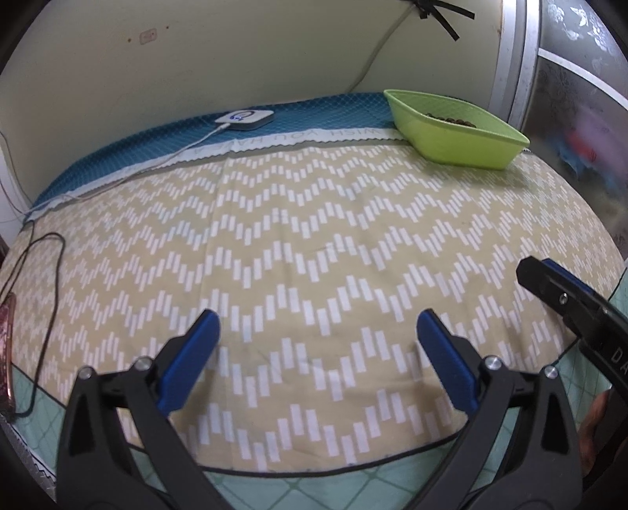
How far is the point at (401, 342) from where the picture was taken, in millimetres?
113 millimetres

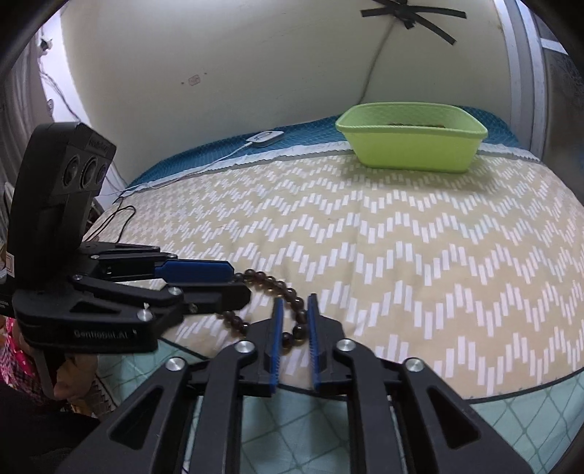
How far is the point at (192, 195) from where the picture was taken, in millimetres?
326 millimetres

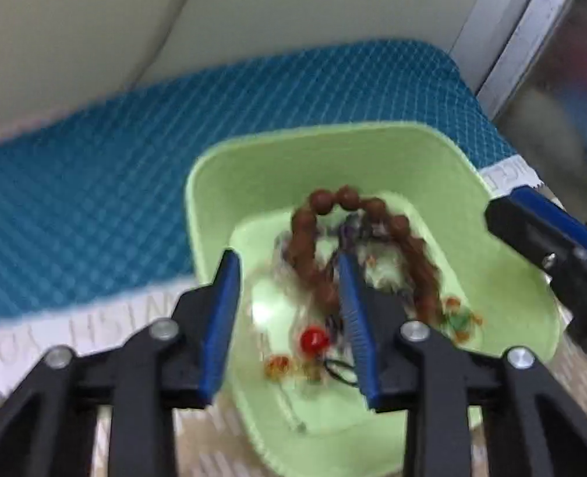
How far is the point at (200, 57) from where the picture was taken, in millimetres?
243 millimetres

